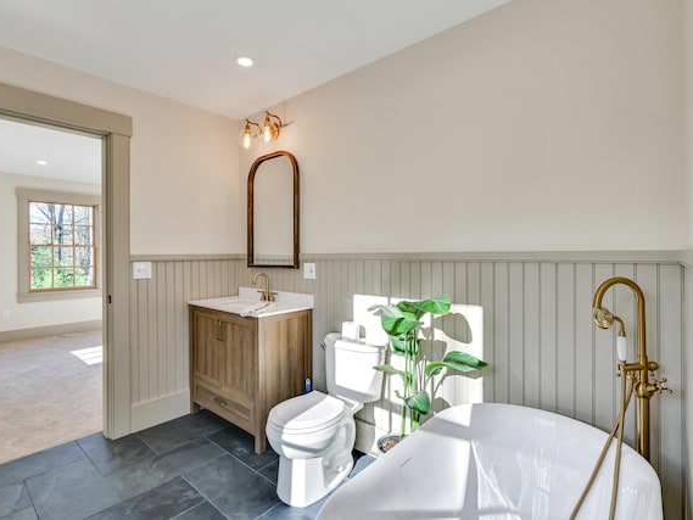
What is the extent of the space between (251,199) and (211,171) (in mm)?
402

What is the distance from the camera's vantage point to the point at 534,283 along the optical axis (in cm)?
171

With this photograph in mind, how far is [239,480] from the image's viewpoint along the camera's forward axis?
2.02 m

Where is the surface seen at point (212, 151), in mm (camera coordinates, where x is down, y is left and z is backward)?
(-911, 1130, -3056)

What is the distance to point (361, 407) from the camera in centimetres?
218

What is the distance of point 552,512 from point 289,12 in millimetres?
2430

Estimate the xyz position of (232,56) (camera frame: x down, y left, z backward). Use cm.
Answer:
(-124, 70, -221)

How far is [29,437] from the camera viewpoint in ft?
7.98

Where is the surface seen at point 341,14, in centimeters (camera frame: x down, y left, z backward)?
(-124, 3, -185)

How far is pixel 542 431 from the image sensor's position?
4.89 feet

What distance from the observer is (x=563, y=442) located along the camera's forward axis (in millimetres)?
1434

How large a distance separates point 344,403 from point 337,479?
40cm

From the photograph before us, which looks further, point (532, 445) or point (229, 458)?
point (229, 458)

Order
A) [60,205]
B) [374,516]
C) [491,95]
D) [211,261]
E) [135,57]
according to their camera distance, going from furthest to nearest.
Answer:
[60,205], [211,261], [135,57], [491,95], [374,516]

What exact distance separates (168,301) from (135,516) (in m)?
1.45

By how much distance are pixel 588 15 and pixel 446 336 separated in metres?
1.57

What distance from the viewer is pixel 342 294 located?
2440 mm

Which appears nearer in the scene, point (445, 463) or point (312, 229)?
point (445, 463)

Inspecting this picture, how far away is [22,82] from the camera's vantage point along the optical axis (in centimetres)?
210

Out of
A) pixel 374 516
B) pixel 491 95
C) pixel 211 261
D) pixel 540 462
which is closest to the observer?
pixel 374 516

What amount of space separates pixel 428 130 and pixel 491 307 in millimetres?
1006

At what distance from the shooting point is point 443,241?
199 centimetres

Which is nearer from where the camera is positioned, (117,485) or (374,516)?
(374,516)
